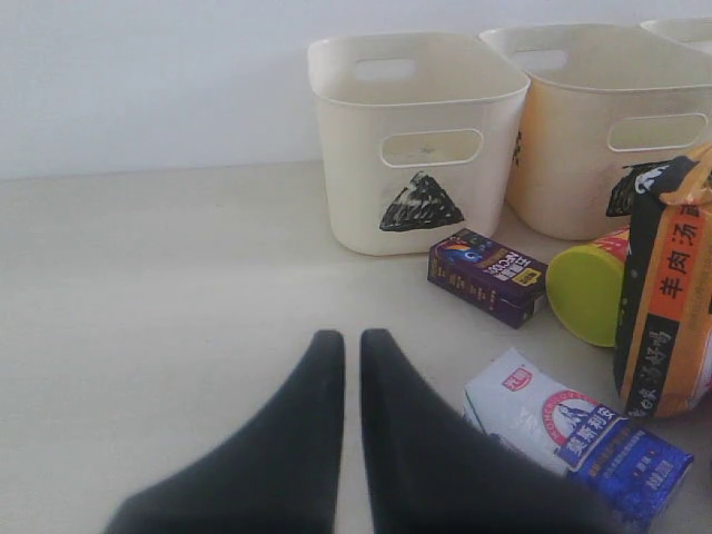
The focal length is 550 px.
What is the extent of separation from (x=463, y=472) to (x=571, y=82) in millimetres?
666

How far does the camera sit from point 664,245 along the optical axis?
259 mm

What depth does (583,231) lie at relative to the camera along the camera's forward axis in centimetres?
48.7

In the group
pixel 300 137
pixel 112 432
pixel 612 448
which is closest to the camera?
pixel 612 448

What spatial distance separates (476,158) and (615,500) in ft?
0.866

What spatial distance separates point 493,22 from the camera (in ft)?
2.026

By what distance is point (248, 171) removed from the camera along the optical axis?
65.5cm

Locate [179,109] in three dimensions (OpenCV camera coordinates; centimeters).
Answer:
(-19.9, -15.2, 63.0)

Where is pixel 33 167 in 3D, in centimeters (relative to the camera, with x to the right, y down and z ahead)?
(-37.4, -8.8, 64.7)

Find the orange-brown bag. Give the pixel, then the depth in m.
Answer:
[668,300], 0.269 m

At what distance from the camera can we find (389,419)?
0.078 metres

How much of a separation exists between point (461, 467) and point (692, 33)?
73.4cm

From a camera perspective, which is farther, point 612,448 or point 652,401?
point 652,401

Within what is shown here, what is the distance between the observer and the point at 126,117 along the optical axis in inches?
24.71

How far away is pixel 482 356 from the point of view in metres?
0.375

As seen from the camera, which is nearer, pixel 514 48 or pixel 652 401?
pixel 652 401

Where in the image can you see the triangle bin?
(414, 134)

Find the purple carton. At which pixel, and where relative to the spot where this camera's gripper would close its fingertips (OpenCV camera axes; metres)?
(486, 274), offset (0.096, -0.009, 0.283)

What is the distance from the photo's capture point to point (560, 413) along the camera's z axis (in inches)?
10.52

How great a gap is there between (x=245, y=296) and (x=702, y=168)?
12.62 inches
